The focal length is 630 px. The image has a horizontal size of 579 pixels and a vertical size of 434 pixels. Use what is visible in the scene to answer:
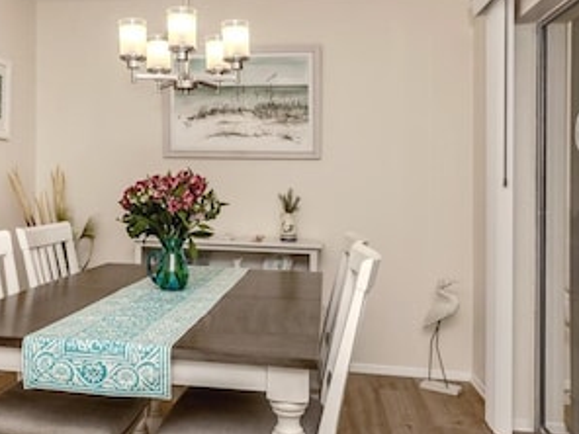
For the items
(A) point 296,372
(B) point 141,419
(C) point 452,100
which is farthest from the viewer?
(C) point 452,100

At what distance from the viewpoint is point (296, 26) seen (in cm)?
417

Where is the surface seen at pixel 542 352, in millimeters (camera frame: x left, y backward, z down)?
(-1212, -3255, 668)

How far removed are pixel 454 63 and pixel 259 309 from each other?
8.70 feet

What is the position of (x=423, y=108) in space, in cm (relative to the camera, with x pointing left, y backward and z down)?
(-81, -414, -67)

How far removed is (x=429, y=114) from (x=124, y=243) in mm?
2168

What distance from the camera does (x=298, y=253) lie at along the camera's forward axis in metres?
3.99

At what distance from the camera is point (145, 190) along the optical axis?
86.5 inches

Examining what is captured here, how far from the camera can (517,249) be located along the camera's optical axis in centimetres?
331

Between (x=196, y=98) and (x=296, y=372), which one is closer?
(x=296, y=372)

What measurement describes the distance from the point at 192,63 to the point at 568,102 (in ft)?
7.36

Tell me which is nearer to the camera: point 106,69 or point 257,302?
point 257,302

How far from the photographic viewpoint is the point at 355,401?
11.8 feet

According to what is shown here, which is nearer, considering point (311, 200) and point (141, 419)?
point (141, 419)

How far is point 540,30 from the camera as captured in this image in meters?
3.27

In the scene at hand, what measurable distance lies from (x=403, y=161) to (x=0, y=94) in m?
2.55

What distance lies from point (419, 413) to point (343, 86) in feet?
6.67

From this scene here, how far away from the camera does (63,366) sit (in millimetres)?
1561

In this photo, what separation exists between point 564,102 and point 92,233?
290 cm

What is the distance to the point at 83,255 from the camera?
14.1 ft

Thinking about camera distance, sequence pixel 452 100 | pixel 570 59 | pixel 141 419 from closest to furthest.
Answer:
1. pixel 141 419
2. pixel 570 59
3. pixel 452 100

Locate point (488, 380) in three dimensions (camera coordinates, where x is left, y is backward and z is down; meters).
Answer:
(-0.98, -3.32, 0.83)

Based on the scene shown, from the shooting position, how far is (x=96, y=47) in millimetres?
4243
